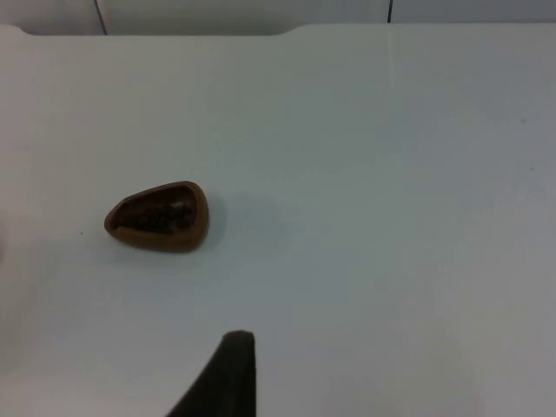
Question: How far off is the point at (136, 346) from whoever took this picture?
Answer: 42.7 cm

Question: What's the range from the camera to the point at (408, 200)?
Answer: 51.5 cm

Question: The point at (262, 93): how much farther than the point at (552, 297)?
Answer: 19.4 cm

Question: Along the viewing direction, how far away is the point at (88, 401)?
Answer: 40.0 cm

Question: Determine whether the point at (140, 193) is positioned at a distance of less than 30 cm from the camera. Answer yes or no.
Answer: no

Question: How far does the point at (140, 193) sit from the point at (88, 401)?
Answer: 19.4 cm

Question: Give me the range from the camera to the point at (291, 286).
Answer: 45.8 cm

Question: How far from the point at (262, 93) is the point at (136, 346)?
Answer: 34.1 cm

